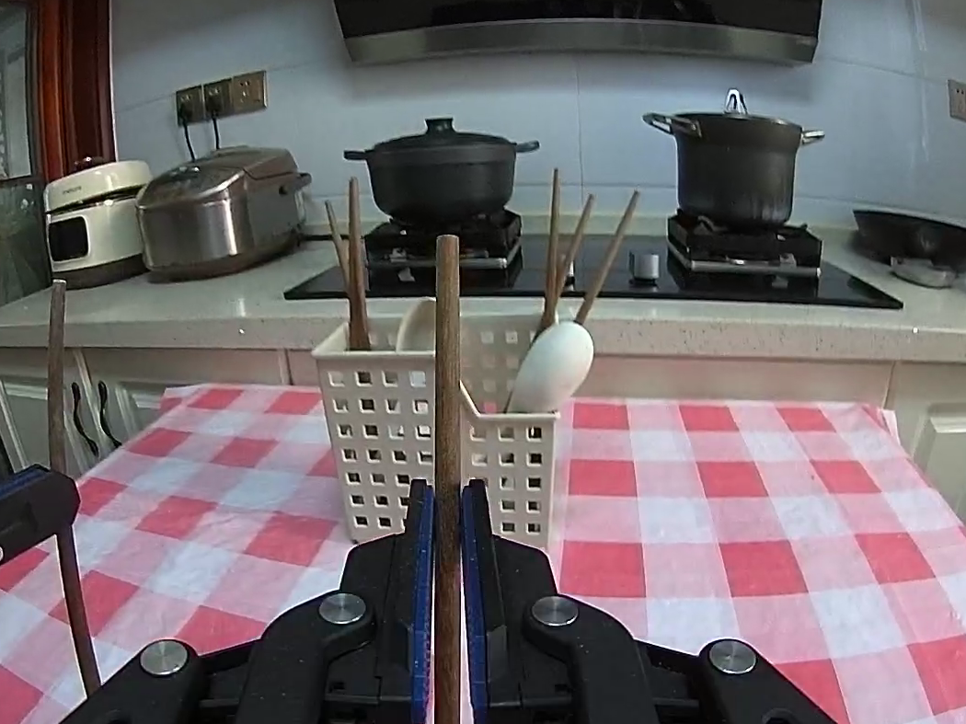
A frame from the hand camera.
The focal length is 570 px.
### Planning a pinch grasp: is the white spoon at <560, 356> narrower than the 5 cm finger gap? True or false?
true

### Using depth, how far is the white basket at <376, 394> from the stove at <694, 260> (centimetres)?
approximately 56.9 cm

### Length of the white spoon at <560, 356> (centimetres)?
approximately 5.7 cm

### How far is the white spoon at <560, 356> from where the picture was taken (centimetres)?
approximately 32.0 cm

